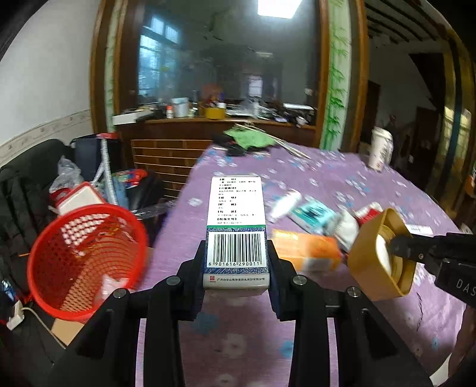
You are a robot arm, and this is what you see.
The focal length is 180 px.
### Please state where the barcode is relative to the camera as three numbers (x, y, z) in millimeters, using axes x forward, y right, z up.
(94, 0, -27)

